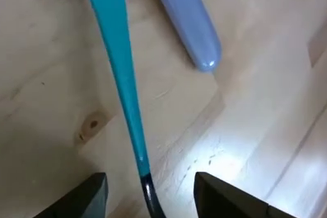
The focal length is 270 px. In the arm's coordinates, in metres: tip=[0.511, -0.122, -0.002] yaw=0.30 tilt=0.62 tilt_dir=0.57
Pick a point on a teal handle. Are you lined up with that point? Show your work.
Teal handle: at (121, 69)
Spot straight below the gripper: (154, 189)
Offset right in the image ≈ -0.020 m
Offset up in the image ≈ 0.046 m
Image right, in the arm's axes = (cos(yaw), sin(yaw)) = (cos(0.30), sin(0.30)) = (0.955, 0.296)
Image up, in the arm's axes = (-sin(yaw), cos(yaw)) = (-0.296, 0.955)
Move = offset right · image right + offset up · image up = -0.020 · (0.955, 0.296) + 0.046 · (-0.296, 0.955) = (-0.033, 0.038) m
Goal = tip + move = (0.511, -0.122) + (-0.033, 0.038) = (0.478, -0.084) m
Distance to move = √((-0.033)² + 0.038²) = 0.050 m
Lined up (within 0.02 m)? 0.050 ≥ 0.02, so no
